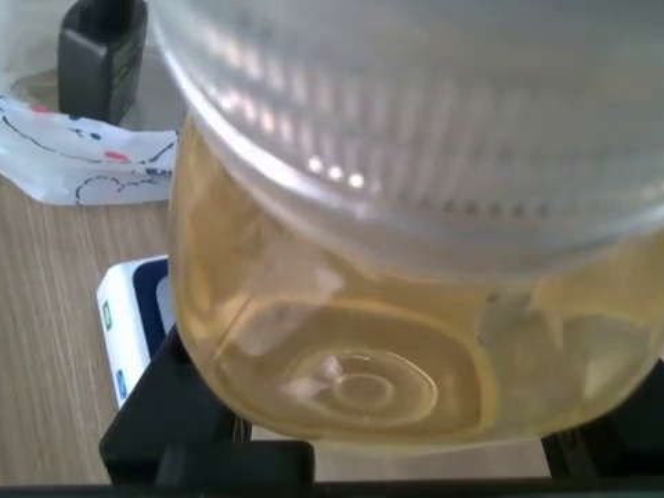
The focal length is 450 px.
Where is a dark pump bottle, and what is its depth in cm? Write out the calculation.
Pixel: (103, 22)
Endpoints: (58, 51), (140, 64)
Size in the image = sqrt((140 - 58)^2 + (64 - 51)^2) = 83 px
True size ≈ 6.1 cm
Distance = focal length * true size / size in the image = 450 * 6.1 / 83 = 33.1 cm
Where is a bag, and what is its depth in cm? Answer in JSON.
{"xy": [79, 161], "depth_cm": 31.2}
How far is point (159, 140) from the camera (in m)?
0.30
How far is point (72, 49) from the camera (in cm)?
30.0
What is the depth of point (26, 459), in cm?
24.4
